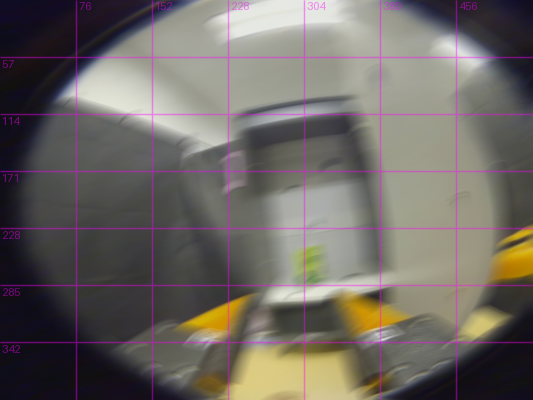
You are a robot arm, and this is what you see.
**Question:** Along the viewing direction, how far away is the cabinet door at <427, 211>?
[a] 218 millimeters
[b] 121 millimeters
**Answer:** [a] 218 millimeters

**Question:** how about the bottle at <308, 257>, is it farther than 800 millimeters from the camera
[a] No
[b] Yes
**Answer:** [a] No

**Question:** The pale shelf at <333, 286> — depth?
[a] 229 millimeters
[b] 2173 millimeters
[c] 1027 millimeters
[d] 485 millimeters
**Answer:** [d] 485 millimeters

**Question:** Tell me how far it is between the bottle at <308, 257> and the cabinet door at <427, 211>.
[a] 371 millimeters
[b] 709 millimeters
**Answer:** [a] 371 millimeters

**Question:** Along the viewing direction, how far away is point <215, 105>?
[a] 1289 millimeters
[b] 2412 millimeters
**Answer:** [b] 2412 millimeters

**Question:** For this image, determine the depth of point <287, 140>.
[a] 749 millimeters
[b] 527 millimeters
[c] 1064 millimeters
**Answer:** [a] 749 millimeters

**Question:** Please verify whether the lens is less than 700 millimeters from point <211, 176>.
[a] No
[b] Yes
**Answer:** [a] No

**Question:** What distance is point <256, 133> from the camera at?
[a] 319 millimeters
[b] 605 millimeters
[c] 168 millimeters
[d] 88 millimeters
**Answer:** [b] 605 millimeters

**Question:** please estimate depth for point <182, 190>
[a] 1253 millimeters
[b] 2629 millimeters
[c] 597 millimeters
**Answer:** [a] 1253 millimeters

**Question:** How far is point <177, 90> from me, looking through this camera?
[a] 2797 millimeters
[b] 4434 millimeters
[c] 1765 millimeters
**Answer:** [c] 1765 millimeters

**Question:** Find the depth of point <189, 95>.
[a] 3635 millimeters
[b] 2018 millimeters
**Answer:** [b] 2018 millimeters

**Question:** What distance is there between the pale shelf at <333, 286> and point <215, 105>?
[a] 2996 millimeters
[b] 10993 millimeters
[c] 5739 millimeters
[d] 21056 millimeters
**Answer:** [a] 2996 millimeters

